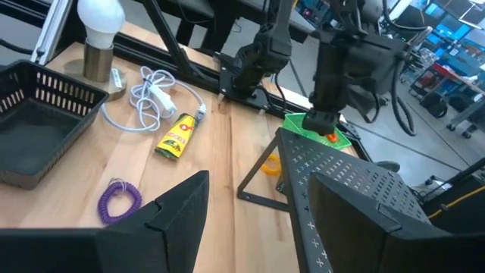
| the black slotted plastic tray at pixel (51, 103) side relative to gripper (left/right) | left |
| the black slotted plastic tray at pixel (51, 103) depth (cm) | 34.7 |
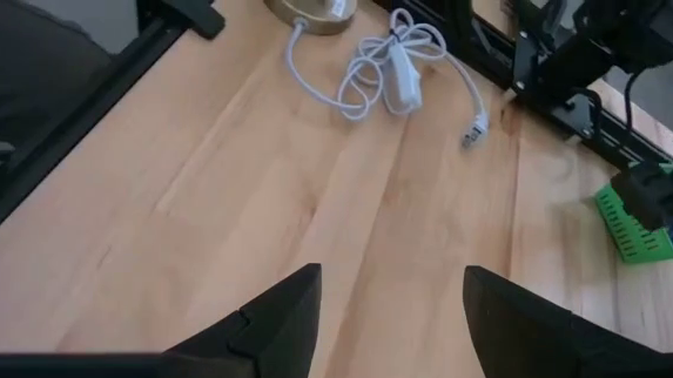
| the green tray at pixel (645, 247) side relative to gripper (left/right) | right |
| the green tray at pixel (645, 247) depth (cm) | 40.4 |
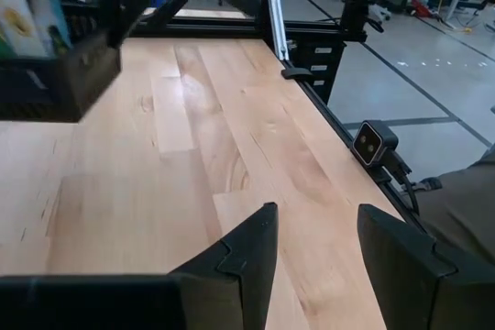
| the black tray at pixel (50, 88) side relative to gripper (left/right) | left |
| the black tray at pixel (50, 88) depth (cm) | 18.7 |
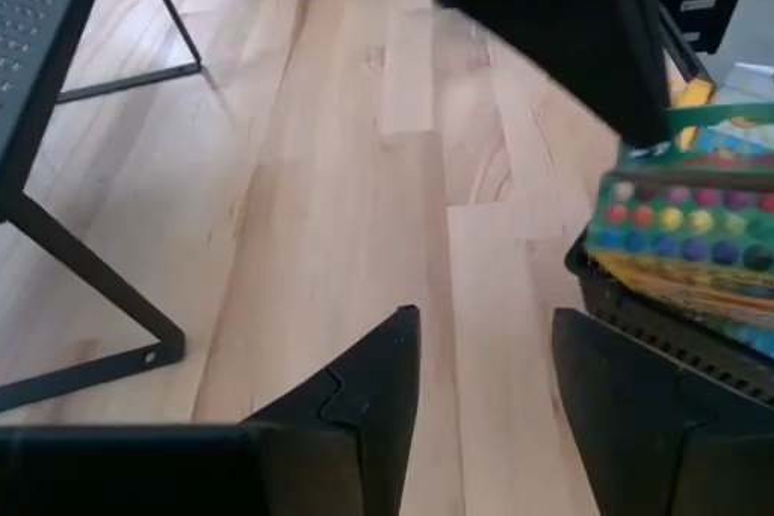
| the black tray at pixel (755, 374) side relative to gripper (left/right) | right |
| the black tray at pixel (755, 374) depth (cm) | 17.3 |
